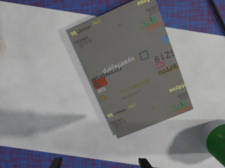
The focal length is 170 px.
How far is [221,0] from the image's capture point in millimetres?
255

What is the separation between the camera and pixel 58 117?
10.37 inches

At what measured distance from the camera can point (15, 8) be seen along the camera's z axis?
0.216 metres

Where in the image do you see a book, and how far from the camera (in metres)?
(132, 66), 0.248 metres

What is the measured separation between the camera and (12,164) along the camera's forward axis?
0.901 feet

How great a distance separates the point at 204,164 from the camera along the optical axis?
0.317 m

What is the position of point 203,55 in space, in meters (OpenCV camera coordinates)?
(0.131, -0.044, 0.270)

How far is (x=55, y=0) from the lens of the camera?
0.222 m

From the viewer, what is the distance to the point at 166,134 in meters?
0.294

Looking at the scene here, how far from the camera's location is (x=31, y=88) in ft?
0.809
